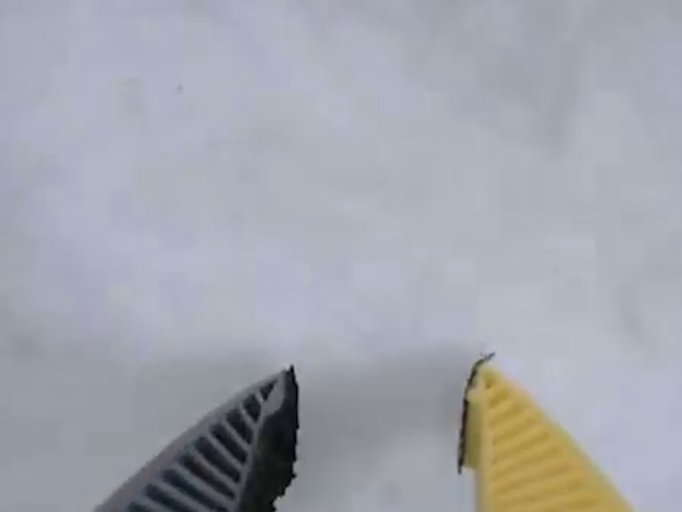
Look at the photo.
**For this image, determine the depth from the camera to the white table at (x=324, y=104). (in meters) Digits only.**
0.125

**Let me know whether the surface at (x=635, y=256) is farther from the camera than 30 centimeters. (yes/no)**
No

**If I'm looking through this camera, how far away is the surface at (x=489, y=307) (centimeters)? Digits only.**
13.1

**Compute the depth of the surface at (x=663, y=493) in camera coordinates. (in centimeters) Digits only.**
13.9

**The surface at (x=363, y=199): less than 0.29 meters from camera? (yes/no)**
Yes

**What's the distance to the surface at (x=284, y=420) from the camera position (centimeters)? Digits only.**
11.7

